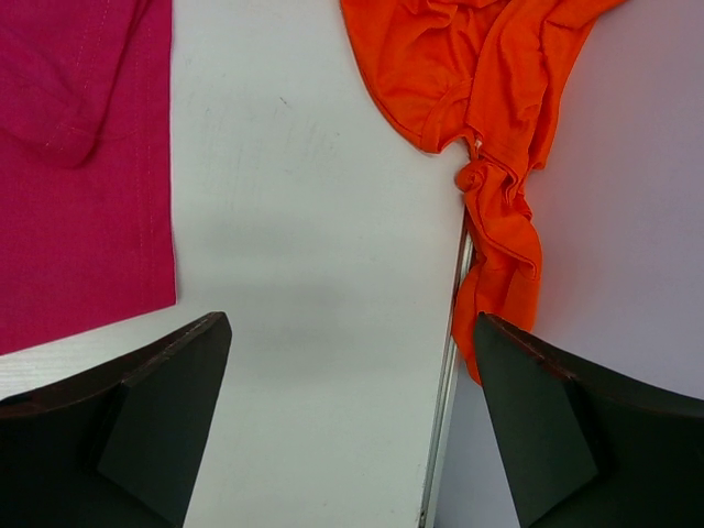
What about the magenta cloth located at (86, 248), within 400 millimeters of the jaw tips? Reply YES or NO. YES.
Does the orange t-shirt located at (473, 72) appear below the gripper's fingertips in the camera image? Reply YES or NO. NO.
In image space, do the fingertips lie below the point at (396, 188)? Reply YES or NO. YES.
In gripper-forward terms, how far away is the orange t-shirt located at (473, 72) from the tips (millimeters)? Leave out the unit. 287
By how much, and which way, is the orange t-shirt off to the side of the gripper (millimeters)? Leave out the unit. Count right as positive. 106
